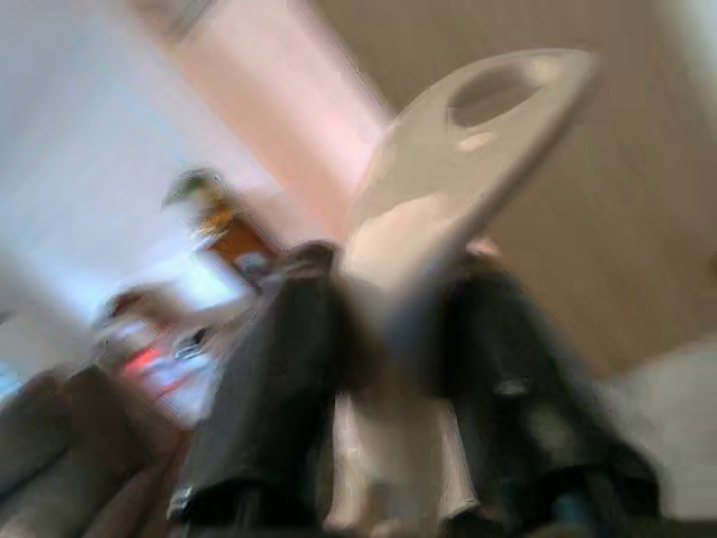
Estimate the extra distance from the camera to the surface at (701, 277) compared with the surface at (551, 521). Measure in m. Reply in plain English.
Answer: 0.842 metres.
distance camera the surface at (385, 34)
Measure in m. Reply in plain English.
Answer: Depth: 0.811 metres.
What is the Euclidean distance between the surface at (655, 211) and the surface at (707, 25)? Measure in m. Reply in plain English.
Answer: About 0.318 metres apart.
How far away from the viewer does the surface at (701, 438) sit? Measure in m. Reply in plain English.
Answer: I'd say 0.863 metres.
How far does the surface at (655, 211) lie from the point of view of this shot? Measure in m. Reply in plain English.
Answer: Roughly 0.862 metres.
